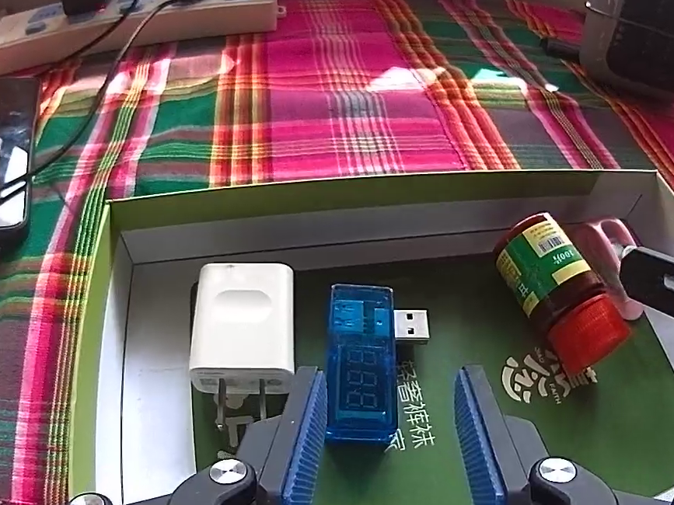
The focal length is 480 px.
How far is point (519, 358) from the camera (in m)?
0.171
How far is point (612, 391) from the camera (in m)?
0.166
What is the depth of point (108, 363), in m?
0.133
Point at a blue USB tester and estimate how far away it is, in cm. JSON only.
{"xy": [359, 362], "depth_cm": 14.6}
